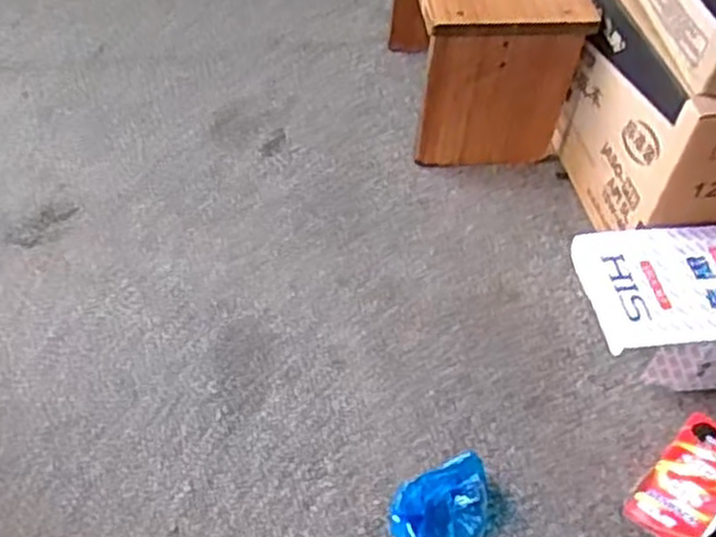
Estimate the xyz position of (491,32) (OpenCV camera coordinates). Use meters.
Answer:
(0.152, -0.274, 0.950)

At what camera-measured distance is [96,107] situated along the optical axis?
1.107m

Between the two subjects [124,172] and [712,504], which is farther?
[124,172]

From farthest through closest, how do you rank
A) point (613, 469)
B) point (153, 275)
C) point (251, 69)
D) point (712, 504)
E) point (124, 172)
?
point (251, 69) > point (124, 172) > point (153, 275) > point (613, 469) > point (712, 504)

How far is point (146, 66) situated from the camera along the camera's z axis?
117.1 cm

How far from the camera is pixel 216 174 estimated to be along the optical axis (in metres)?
1.045

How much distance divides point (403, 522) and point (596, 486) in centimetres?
20.1

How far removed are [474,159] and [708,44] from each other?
34.5 cm

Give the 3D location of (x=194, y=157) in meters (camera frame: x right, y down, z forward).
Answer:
(-0.222, -0.149, 1.059)

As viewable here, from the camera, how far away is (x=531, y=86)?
3.330 ft

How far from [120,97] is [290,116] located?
0.246 meters

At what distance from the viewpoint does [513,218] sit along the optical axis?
1030 millimetres

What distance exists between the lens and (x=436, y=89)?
0.996m

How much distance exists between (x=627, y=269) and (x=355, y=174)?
1.236ft

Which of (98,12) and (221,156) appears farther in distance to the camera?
(98,12)

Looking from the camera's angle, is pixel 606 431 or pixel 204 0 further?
pixel 204 0

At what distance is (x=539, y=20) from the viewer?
941 millimetres

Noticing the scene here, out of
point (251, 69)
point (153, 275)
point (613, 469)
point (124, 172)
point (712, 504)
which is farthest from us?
point (251, 69)

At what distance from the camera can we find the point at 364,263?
96.1 centimetres

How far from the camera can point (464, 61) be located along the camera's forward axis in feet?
3.198

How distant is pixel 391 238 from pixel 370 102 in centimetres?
26.9

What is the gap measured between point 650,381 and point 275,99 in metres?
0.633

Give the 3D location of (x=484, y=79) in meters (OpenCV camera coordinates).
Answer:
(0.152, -0.231, 0.999)
